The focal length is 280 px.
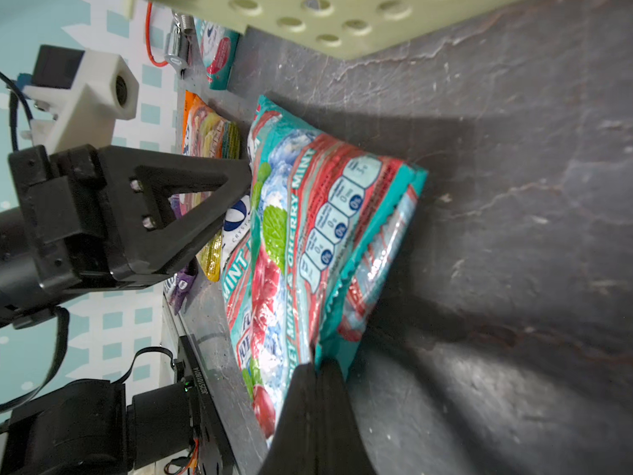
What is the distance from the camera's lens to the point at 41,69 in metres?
0.165

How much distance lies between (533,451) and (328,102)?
139 millimetres

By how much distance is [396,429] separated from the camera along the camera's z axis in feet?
0.359

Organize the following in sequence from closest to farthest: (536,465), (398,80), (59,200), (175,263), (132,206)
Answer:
(536,465) → (398,80) → (59,200) → (132,206) → (175,263)

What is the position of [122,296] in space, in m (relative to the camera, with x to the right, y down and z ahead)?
(-0.365, 0.102, 0.537)

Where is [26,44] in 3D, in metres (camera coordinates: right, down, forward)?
(-0.417, -0.259, 0.393)

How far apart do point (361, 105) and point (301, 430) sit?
11.0 cm

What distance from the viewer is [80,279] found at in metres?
0.128

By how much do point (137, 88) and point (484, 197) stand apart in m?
0.237

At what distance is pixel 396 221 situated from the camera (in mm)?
86

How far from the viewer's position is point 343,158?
95 mm

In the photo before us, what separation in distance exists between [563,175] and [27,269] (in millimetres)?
220

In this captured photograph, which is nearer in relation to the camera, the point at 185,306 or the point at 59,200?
the point at 59,200

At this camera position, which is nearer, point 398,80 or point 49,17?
point 398,80

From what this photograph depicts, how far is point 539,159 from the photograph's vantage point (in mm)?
71

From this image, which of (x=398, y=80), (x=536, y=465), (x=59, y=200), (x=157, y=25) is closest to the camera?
(x=536, y=465)

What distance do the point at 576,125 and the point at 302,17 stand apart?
7.9cm

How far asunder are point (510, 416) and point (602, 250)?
4.6 centimetres

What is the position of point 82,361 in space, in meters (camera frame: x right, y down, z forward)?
(-0.427, 0.209, 0.523)

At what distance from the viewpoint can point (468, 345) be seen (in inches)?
3.41

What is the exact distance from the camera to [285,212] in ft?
0.355

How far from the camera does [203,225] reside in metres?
0.163

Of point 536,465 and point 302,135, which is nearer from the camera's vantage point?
point 536,465
